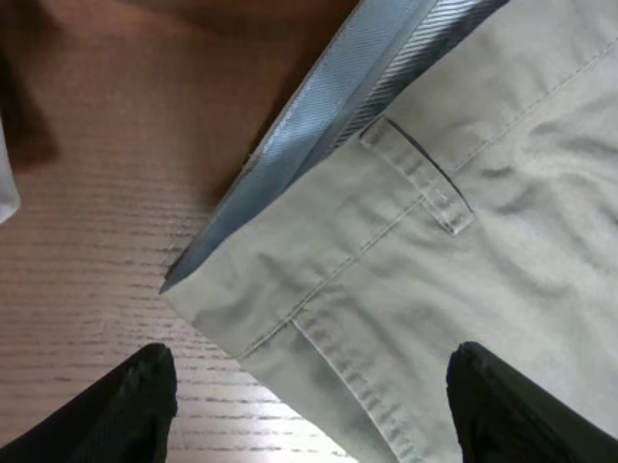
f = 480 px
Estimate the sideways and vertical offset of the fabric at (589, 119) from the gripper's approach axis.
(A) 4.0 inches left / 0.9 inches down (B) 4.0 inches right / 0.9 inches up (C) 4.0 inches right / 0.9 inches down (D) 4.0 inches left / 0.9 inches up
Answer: B
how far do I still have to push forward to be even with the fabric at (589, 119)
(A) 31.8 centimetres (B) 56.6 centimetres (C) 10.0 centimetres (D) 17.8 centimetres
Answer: C
